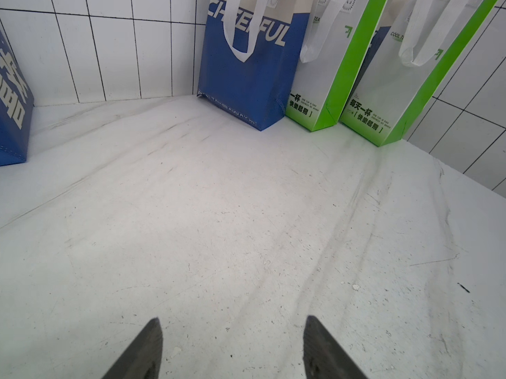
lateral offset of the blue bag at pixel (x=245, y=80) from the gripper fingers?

Right 4.2 cm.

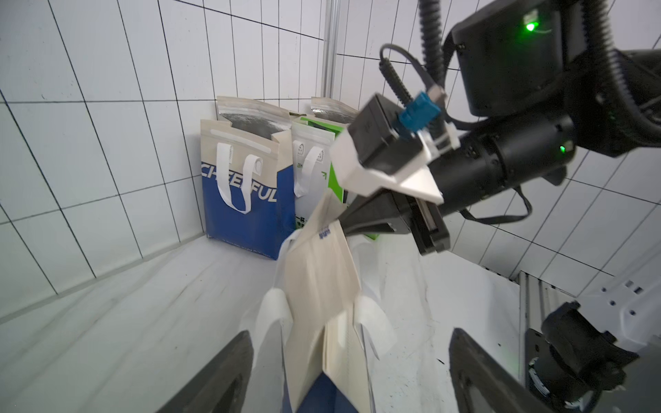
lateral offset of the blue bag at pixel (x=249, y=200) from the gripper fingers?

Left 19.2 cm.

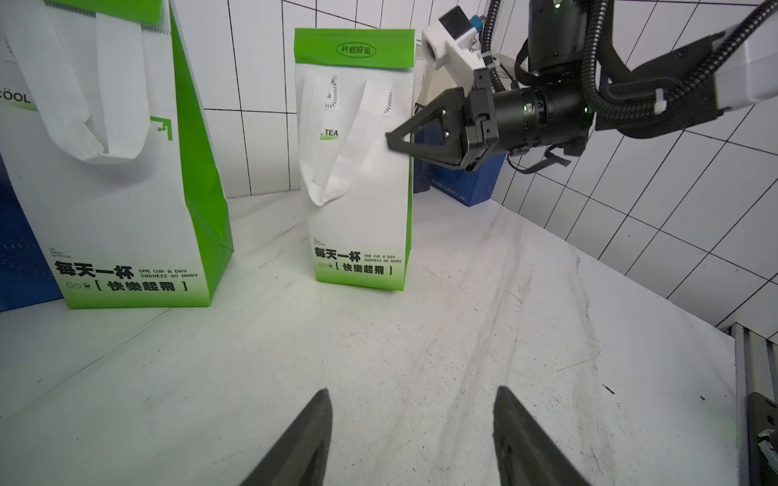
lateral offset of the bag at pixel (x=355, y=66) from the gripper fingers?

Left 4.6 cm.

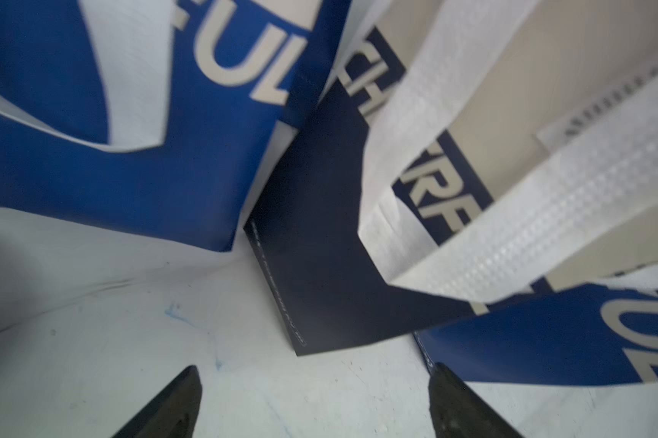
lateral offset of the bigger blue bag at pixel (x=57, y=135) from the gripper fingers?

Left 9.7 cm.

